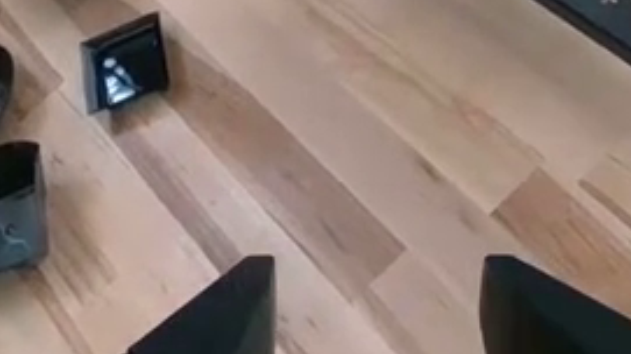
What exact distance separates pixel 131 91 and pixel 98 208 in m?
0.081

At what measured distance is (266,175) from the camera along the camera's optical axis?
18.19 inches

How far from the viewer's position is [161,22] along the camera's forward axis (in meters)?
0.537

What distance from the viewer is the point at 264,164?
0.466 meters

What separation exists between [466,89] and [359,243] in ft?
0.363

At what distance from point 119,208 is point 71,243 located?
0.039m

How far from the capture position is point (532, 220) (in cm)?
40.3

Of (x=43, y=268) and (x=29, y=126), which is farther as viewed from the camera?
(x=29, y=126)

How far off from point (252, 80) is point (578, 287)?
0.781ft

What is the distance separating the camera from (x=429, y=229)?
41.8 centimetres

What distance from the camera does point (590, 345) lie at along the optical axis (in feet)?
0.246

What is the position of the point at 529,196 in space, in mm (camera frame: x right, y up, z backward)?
(116, -11, -409)

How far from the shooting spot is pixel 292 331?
0.420 metres

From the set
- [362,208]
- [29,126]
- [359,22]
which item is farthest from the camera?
[29,126]

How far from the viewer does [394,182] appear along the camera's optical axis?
435mm

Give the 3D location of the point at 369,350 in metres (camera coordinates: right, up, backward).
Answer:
(0.028, -0.092, -0.403)

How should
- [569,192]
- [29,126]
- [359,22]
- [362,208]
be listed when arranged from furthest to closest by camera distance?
1. [29,126]
2. [359,22]
3. [362,208]
4. [569,192]

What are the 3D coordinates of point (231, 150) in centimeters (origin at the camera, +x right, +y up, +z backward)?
(-5.3, 1.7, -47.7)

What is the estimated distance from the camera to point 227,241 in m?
0.454

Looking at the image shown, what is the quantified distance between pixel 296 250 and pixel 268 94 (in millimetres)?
108

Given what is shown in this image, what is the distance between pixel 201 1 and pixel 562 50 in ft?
0.819

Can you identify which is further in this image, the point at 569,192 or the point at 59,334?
the point at 59,334

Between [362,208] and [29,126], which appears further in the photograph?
[29,126]
